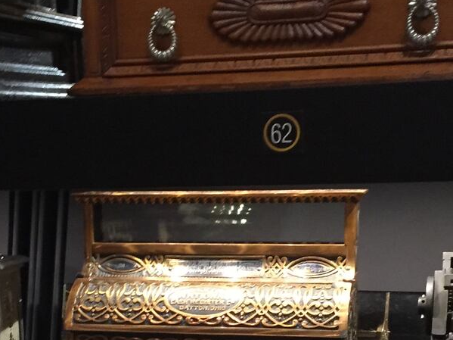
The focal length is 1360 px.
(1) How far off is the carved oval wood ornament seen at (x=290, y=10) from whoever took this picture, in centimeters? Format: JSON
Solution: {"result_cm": 156.2}
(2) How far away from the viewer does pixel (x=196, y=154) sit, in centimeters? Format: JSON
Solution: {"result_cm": 153.2}
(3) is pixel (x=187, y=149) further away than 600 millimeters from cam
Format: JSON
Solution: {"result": true}
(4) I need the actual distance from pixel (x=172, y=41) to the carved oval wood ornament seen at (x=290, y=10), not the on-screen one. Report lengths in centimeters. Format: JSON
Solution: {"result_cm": 14.6}
